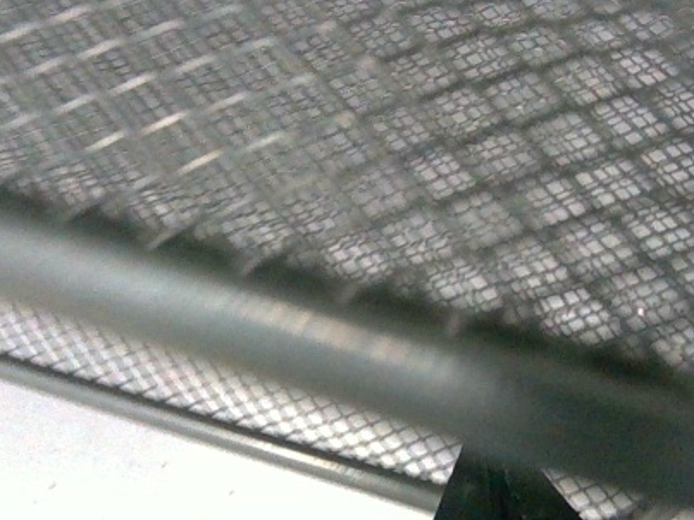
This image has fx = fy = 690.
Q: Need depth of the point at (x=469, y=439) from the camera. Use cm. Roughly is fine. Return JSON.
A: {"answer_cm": 10}
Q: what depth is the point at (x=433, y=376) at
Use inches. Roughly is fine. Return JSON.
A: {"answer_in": 4}
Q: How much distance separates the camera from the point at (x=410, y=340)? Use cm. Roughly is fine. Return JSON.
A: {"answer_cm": 11}
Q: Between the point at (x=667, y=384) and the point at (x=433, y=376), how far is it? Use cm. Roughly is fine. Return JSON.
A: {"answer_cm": 4}
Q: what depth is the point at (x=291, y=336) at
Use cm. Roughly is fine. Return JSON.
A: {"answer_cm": 11}
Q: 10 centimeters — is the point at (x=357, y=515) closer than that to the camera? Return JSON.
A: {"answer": false}
